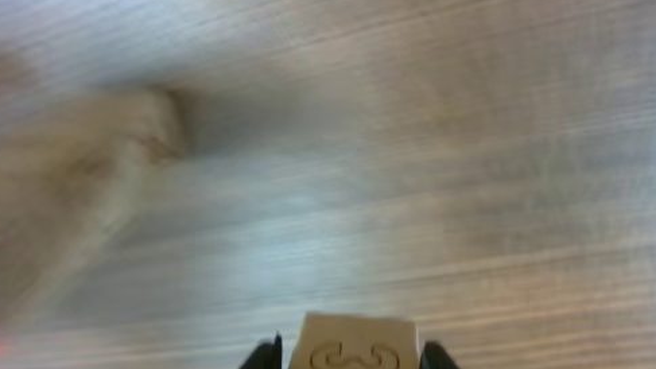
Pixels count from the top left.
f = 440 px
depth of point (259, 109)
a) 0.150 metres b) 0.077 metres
a
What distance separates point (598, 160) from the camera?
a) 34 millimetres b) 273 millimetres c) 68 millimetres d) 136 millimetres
d
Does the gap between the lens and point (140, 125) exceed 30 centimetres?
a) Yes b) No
b
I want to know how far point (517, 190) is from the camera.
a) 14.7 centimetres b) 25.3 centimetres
a
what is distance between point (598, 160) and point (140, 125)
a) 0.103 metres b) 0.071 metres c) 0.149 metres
c
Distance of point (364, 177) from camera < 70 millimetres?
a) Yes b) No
b
